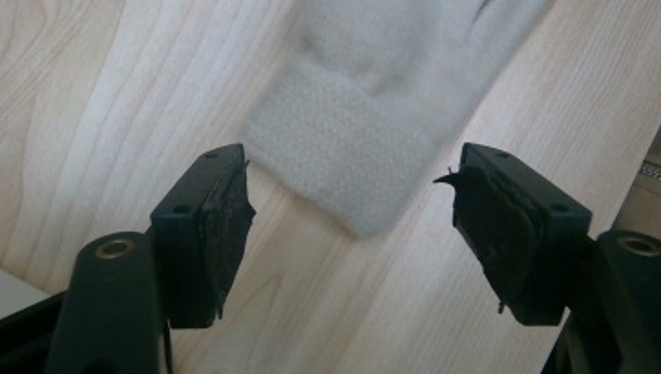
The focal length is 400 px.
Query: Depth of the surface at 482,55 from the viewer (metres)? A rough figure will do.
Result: About 0.18m
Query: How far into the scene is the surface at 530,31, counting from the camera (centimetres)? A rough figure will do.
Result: About 19cm
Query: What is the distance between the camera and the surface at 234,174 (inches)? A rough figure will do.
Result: About 4in
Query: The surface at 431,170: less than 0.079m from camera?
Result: No
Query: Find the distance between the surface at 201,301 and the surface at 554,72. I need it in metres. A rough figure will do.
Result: About 0.19m
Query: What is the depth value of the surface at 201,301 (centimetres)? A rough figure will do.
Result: About 8cm
